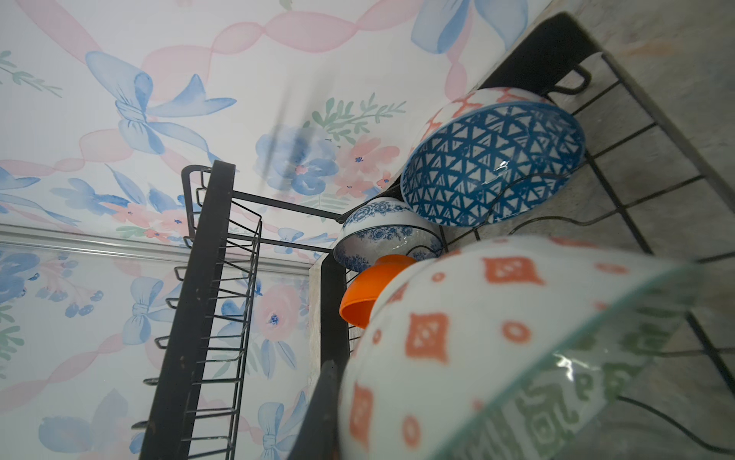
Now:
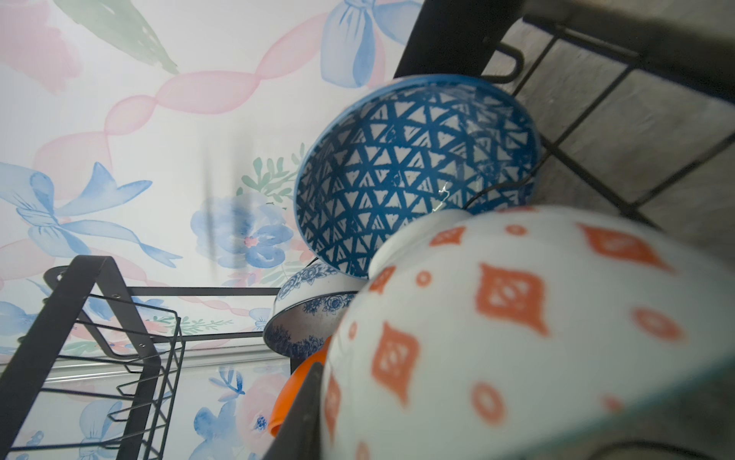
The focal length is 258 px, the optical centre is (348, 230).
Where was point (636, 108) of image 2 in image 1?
[650, 145]
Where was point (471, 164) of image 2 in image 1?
[526, 152]
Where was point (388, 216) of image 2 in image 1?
[450, 177]
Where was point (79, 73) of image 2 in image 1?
out of view
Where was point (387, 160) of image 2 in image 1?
[464, 135]
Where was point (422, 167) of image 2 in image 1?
[488, 145]
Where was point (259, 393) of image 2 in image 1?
[274, 297]
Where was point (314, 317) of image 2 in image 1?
[362, 242]
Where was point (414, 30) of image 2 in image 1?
[522, 45]
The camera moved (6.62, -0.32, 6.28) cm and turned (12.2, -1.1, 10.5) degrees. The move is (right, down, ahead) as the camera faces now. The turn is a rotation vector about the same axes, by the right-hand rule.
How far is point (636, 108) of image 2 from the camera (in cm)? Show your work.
Match in image 1: (650, 145)
Lens distortion: small, but non-square pixels can throw off triangulation
Depth by eye ~ 10.2 cm
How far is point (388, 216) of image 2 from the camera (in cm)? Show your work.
Match in image 1: (450, 177)
Lens distortion: small
Corrected for the turn = (450, 177) rotated by (-12.2, 1.1, -10.5) degrees = (447, 215)
Parallax in x = 447 - 388 = 59 px
Pixels from centre = 447 - 348 = 99 px
Depth = (focal length * move right - pixels from centre * move ahead) / parallax = (258 * 6.62 - 99 * 6.28) / 59 = (1707.96 - 621.72) / 59 = 1086.24 / 59 = 18.4 cm
